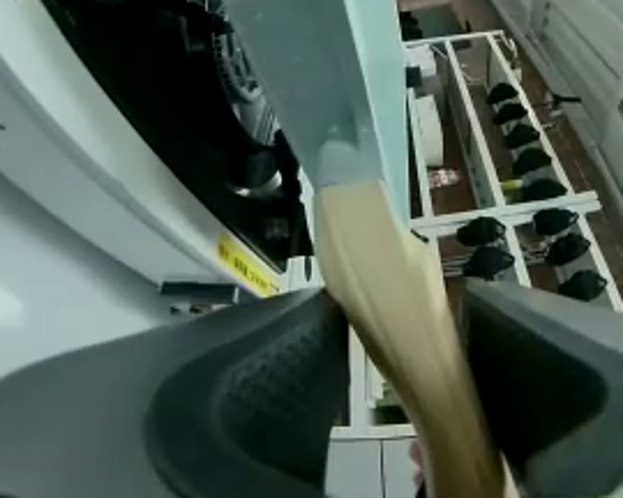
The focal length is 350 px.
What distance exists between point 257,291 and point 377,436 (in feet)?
5.426

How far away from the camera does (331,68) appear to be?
3.32 inches

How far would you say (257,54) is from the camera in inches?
3.37

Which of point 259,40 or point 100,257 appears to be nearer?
point 259,40

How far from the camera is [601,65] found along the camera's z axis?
2.133m

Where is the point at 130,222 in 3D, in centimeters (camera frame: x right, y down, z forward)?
(-7.4, -0.7, 14.4)

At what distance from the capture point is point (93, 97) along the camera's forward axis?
10.2 cm

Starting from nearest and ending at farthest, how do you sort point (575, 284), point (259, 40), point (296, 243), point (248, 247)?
1. point (259, 40)
2. point (248, 247)
3. point (296, 243)
4. point (575, 284)

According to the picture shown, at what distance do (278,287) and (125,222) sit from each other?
0.122 metres

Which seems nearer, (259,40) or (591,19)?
(259,40)

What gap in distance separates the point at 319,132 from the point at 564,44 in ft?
13.936

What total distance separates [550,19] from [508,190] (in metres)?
2.747

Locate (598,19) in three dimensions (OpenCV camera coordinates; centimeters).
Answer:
(255.2, -188.9, 192.8)

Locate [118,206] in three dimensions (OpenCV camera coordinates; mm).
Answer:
(-73, -12, 132)

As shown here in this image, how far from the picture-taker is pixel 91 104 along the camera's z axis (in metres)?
0.102

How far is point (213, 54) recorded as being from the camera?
150 mm

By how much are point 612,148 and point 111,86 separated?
3.100 metres

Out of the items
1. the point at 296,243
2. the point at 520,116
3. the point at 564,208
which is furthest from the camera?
the point at 520,116

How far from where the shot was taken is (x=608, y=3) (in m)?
1.729

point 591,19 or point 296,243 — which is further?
point 591,19

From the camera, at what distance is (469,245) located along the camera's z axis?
5.844 feet

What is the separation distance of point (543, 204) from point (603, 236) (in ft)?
3.000

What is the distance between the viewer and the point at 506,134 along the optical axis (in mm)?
1951
